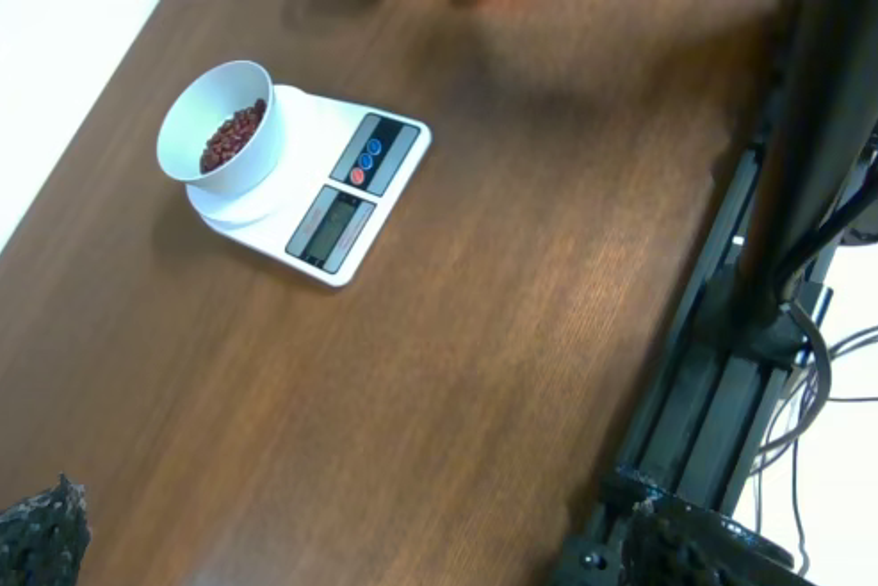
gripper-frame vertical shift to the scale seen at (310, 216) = 6 cm down.
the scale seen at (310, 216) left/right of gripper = Left.
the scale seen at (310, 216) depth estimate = 48 cm.
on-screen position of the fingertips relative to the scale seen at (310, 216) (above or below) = Below.
